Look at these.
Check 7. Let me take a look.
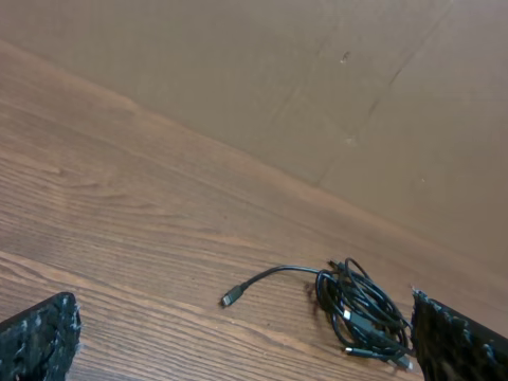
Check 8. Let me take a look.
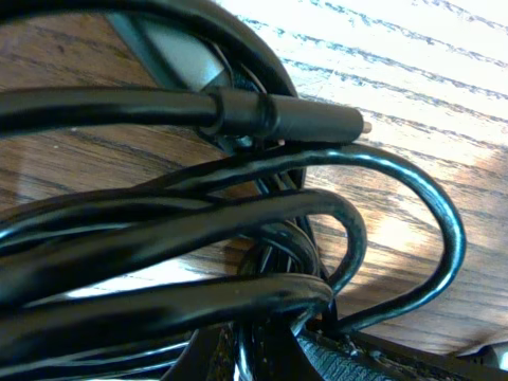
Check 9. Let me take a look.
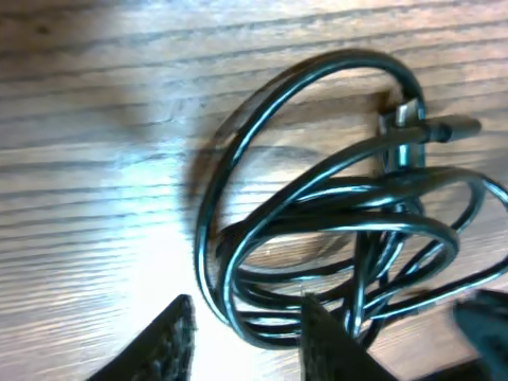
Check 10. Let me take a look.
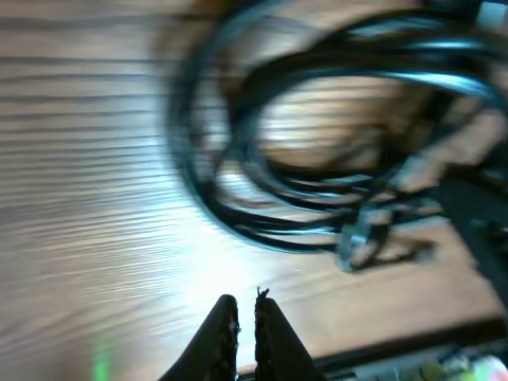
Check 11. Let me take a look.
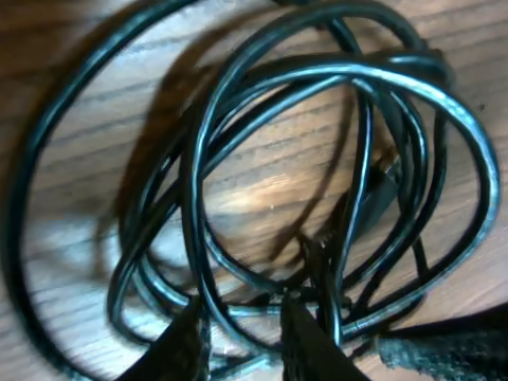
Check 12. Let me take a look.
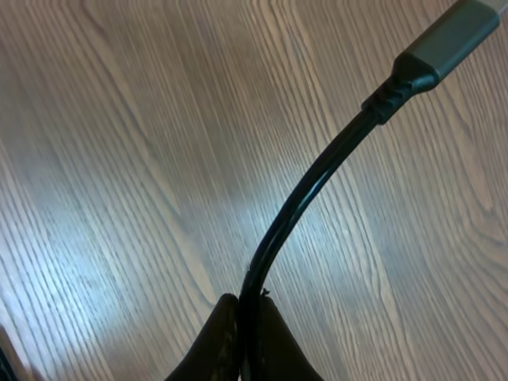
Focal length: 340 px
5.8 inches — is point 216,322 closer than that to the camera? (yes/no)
Yes
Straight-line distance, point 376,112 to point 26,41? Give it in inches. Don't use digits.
Thirteen inches
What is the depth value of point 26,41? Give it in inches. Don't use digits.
Twelve inches
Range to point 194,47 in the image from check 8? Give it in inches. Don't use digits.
Three inches
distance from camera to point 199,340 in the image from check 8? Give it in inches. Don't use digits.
Three inches
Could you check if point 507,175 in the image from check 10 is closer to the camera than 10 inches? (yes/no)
Yes
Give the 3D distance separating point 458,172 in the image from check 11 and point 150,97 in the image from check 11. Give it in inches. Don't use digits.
Six inches
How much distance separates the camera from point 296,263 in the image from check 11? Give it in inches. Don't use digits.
Six inches
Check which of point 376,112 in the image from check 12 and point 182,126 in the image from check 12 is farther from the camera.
Point 182,126 in the image from check 12
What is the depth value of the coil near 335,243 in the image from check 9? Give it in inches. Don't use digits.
Seven inches
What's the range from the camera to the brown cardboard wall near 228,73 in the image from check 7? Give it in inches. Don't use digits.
Twenty-two inches
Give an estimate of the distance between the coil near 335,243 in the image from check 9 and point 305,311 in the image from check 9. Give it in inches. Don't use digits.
Three inches
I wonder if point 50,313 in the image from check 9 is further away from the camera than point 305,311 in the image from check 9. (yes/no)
Yes
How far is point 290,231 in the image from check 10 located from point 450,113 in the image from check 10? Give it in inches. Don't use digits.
Three inches
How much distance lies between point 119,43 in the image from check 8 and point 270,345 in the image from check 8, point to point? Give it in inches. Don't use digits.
Three inches
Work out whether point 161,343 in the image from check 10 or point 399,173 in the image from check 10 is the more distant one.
Point 161,343 in the image from check 10
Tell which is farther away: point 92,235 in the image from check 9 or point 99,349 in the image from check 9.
Point 99,349 in the image from check 9
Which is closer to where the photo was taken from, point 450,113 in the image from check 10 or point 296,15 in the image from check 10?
Point 296,15 in the image from check 10
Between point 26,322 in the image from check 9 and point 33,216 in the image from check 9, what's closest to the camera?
Point 33,216 in the image from check 9
